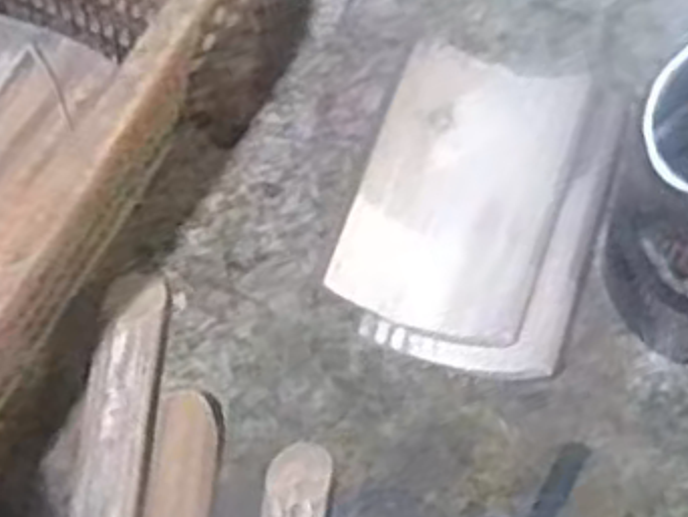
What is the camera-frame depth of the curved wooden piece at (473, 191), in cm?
47.8
